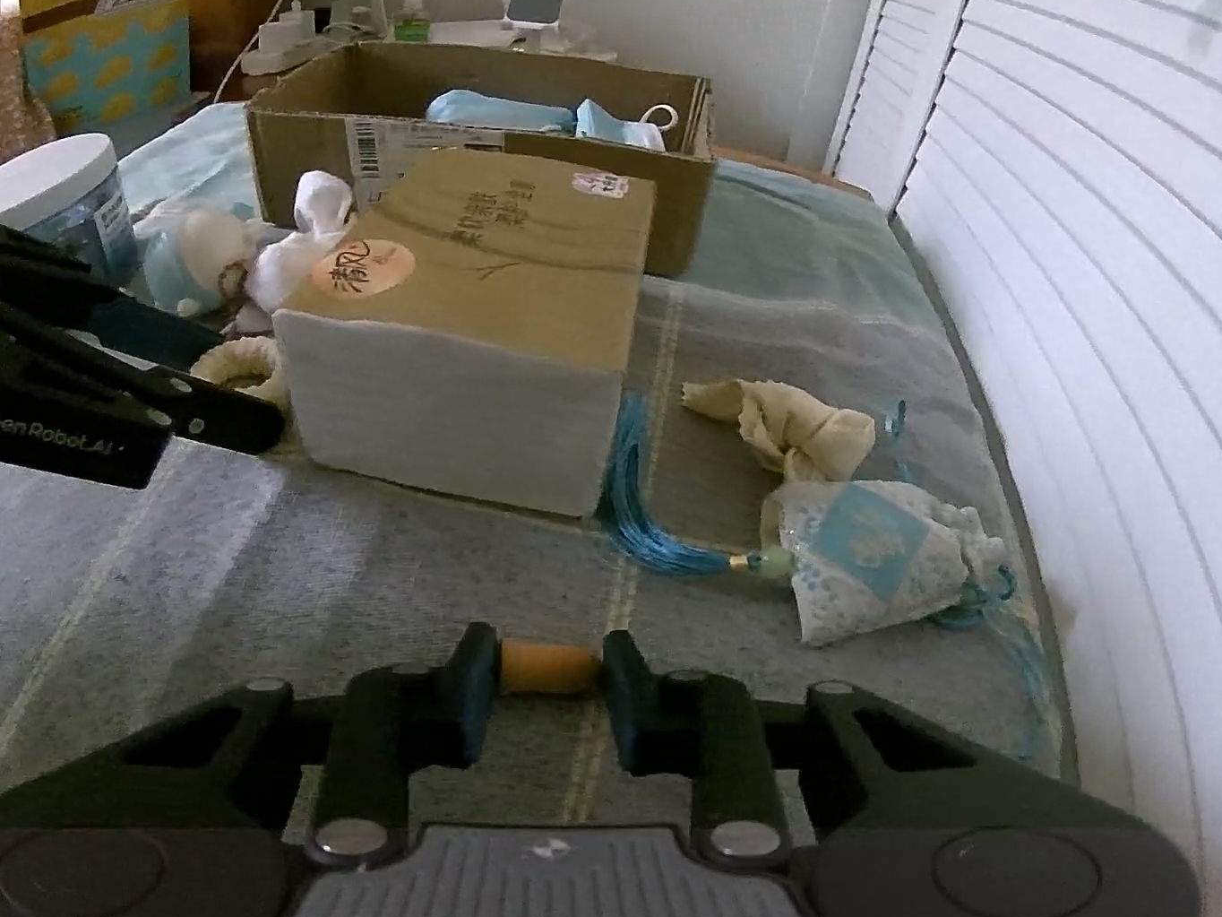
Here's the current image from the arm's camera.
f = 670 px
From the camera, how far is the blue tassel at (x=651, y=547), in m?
About 0.189 meters.
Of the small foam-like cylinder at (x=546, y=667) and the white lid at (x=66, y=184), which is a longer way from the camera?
The white lid sits farther back.
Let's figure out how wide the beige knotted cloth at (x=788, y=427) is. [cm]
Around 2.7 centimeters, I'd say.
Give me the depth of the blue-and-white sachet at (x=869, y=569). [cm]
The camera is 17.1 centimeters from the blue-and-white sachet at (x=869, y=569).
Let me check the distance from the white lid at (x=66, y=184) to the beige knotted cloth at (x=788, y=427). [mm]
Straight line: 309 millimeters.
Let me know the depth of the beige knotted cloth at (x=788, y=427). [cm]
Looks like 20.1 centimeters.
